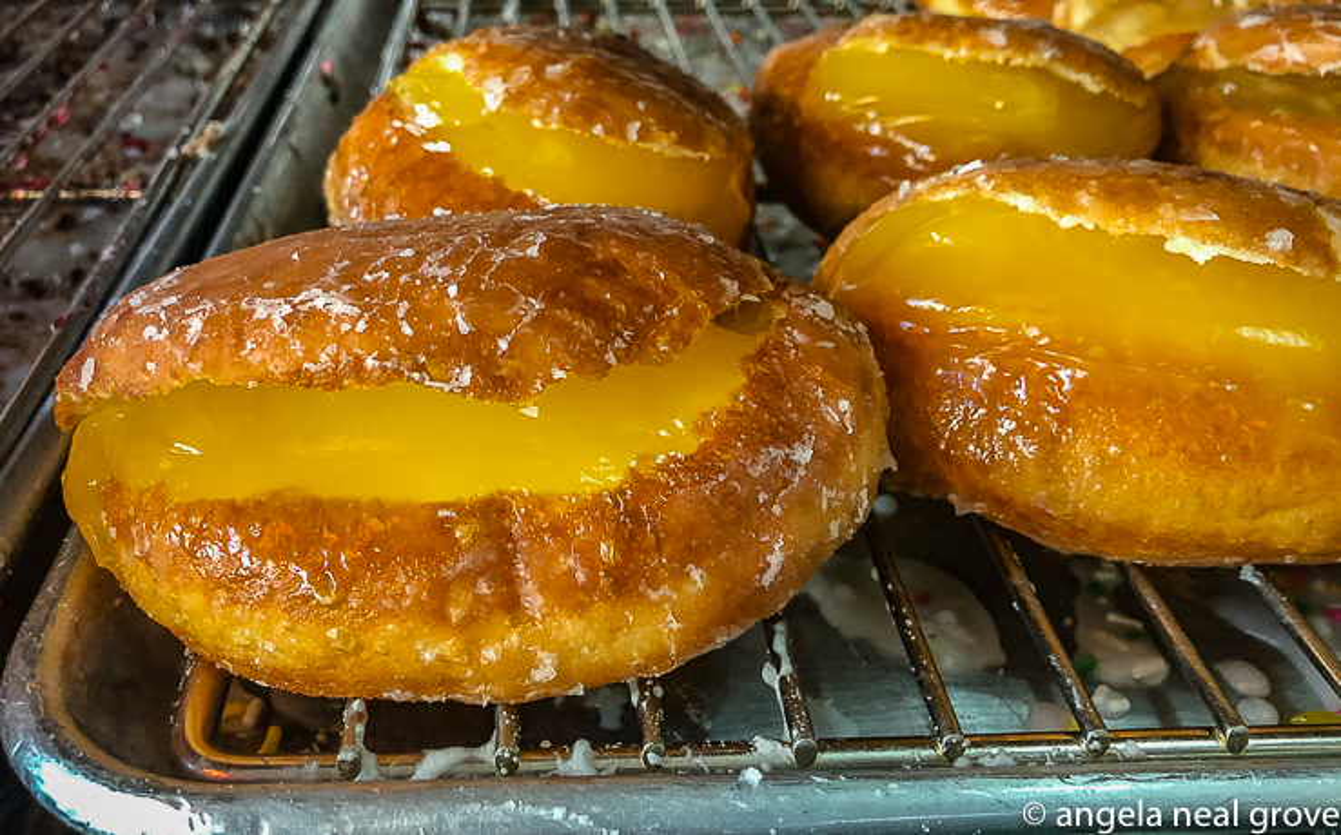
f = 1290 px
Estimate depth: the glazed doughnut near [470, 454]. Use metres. 0.168
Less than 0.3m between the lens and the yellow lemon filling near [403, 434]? yes
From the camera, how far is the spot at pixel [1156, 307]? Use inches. 7.3
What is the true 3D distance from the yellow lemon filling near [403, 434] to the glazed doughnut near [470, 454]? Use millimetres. 9
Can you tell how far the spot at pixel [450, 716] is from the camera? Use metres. 0.183
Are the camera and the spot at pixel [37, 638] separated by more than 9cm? yes
